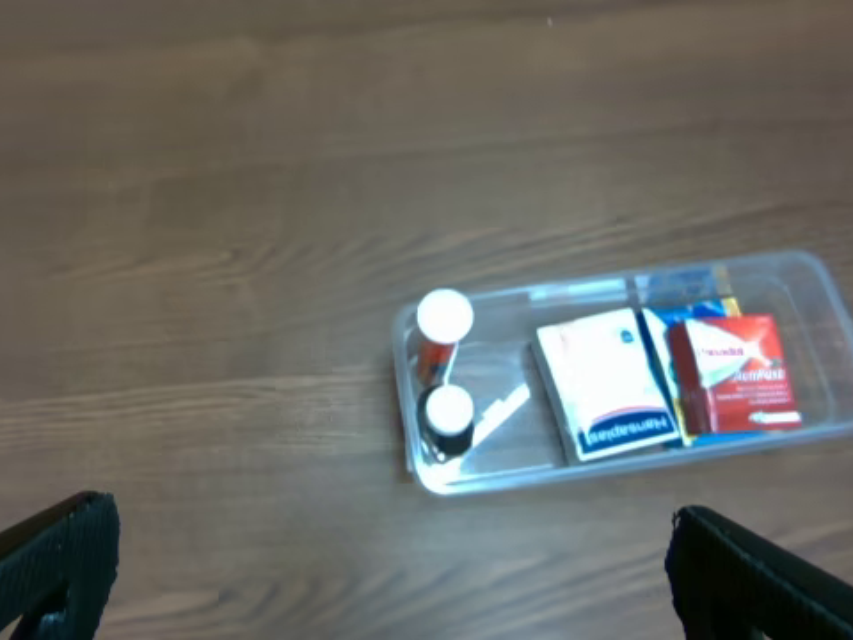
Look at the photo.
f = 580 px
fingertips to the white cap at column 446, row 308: 27 cm.
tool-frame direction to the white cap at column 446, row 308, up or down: Down.
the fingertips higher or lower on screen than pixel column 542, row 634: Higher.
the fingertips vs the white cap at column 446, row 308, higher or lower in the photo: Lower.
